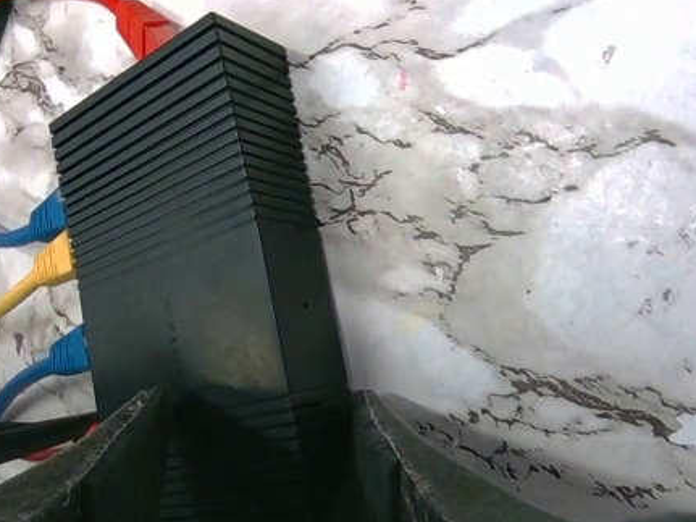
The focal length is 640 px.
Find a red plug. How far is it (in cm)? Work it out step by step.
Location: (144, 28)
Edge pixels: (123, 38), (157, 11)
Size in the image = √((157 - 123)² + (38 - 11)²) = 43 px
Physical size ≈ 1.3 cm
Depth = focal length × physical size / size in the image = 640 × 1.3 / 43 = 19.3 cm
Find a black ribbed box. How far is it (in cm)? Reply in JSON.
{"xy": [188, 196], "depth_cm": 14.8}
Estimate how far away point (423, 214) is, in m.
0.142
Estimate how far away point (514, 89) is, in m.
0.128
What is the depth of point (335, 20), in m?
0.155
